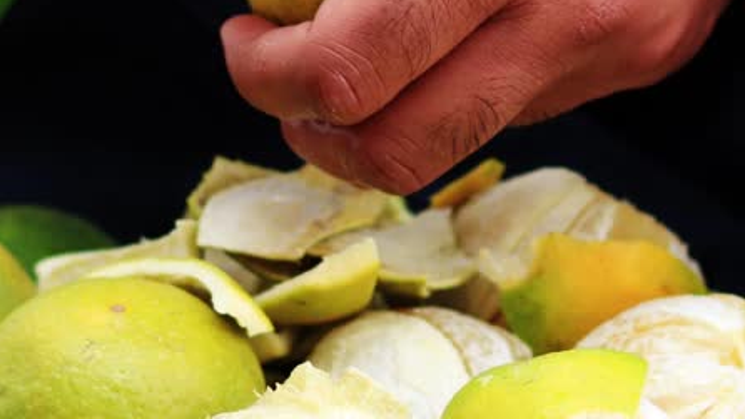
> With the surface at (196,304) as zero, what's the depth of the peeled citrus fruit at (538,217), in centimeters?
8.5
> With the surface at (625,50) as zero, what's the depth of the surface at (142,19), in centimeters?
28.2
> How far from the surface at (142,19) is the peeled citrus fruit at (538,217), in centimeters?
28.4
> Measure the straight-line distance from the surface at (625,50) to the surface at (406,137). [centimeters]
6.3
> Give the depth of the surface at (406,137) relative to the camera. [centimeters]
52.3
